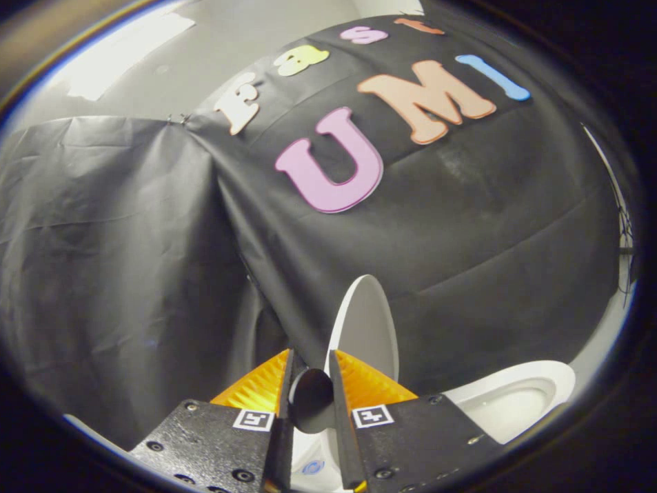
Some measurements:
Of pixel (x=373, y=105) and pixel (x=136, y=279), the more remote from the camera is pixel (x=373, y=105).
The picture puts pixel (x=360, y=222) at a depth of 597 millimetres.
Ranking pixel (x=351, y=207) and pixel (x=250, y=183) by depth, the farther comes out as pixel (x=250, y=183).
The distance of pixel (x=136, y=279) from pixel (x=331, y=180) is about 650 millimetres.
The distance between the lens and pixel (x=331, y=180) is 617 millimetres.
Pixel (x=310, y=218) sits 660 millimetres from the camera.
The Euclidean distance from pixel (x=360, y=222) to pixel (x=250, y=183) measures 432 millimetres.
